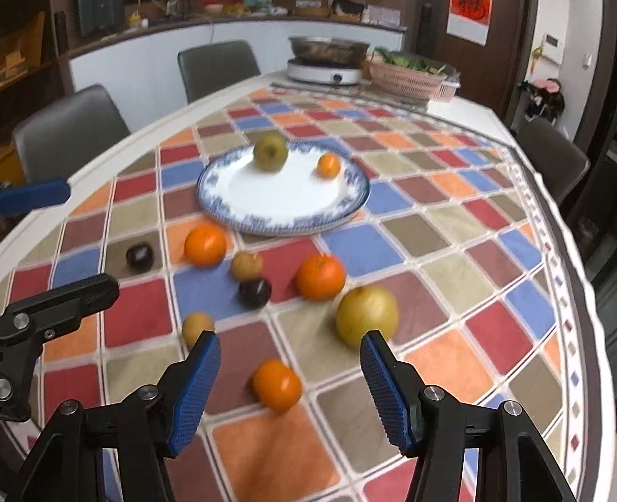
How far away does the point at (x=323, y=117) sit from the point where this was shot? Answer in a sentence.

The camera sees the point at (x=323, y=117) at a depth of 56.7 centimetres.

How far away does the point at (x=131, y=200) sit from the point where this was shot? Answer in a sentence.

The camera sees the point at (x=131, y=200) at a depth of 33.5 centimetres.

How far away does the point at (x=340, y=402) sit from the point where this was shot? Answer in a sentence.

The camera sees the point at (x=340, y=402) at a depth of 18.5 centimetres.

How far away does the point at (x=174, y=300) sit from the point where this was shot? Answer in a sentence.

The camera sees the point at (x=174, y=300) at a depth of 23.4 centimetres.

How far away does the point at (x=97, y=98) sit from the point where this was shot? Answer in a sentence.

The camera sees the point at (x=97, y=98) at a depth of 64.3 centimetres.

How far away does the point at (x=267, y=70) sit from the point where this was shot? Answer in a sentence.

The camera sees the point at (x=267, y=70) at a depth of 174.8 centimetres.

